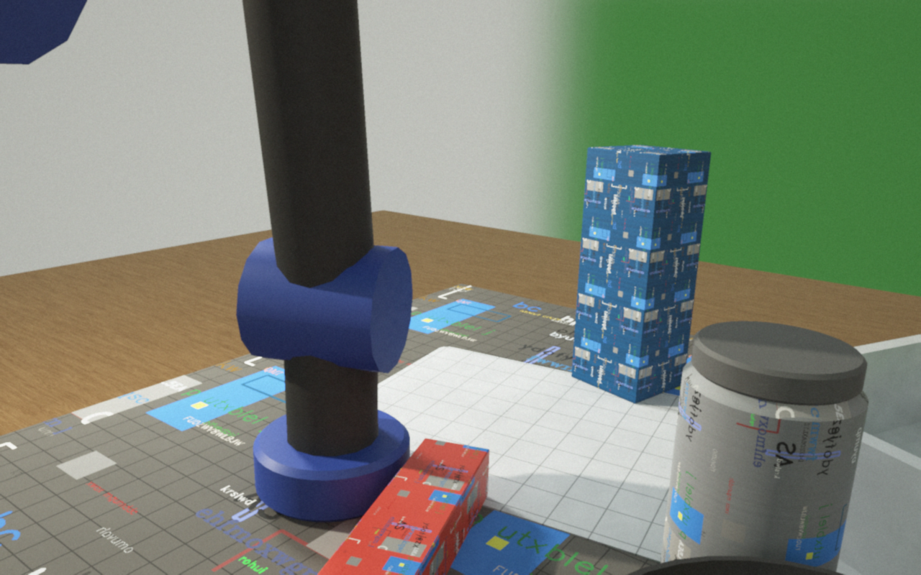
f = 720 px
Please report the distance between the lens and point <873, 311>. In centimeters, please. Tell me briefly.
Point <873, 311> has a depth from the camera of 397.1 cm.
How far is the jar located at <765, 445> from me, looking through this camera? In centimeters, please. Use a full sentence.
In this image, the depth of the jar located at <765, 445> is roughly 32.0 cm.
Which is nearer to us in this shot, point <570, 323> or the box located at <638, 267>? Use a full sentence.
Comparing how far point <570, 323> and the box located at <638, 267> are from the camera, the nearer is the box located at <638, 267>.
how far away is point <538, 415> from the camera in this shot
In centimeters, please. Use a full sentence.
From the look of it, point <538, 415> is 58.8 cm from the camera.
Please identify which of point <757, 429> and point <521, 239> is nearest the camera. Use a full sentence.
In the depth comparison of point <757, 429> and point <521, 239>, the closer one is point <757, 429>.
